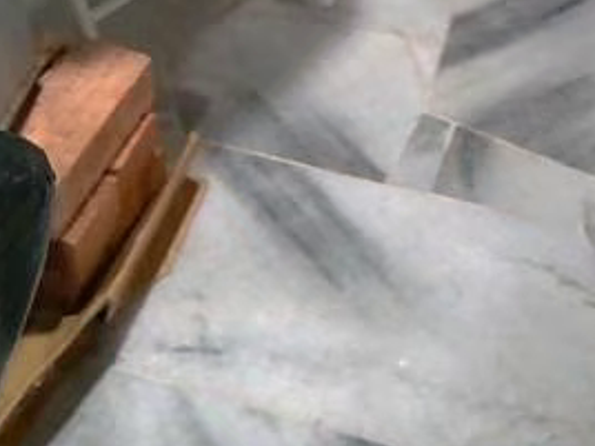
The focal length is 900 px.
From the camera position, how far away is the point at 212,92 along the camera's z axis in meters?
1.14

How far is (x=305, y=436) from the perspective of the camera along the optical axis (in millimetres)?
878

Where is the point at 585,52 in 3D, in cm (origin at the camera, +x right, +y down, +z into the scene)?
(39.6, -23.7, 124.1)

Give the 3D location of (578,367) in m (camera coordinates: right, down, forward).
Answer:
(0.283, 0.143, 0.945)

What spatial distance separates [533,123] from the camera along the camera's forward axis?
1149mm

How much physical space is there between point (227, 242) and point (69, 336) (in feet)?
0.74

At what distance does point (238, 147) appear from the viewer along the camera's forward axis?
1089 mm

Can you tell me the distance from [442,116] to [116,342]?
0.50 m

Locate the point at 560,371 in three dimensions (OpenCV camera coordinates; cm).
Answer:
(26.4, 14.7, 94.2)

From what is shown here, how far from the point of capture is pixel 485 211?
3.459ft

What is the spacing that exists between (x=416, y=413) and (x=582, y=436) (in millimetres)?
160

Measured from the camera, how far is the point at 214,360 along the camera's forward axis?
91.5 centimetres

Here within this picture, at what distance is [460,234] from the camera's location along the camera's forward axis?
103.4 centimetres

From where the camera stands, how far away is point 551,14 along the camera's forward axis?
4.225 feet

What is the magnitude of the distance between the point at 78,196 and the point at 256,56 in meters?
0.43

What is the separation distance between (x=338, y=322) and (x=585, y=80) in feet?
1.69

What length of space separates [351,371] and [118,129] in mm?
333

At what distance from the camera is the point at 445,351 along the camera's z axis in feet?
3.10
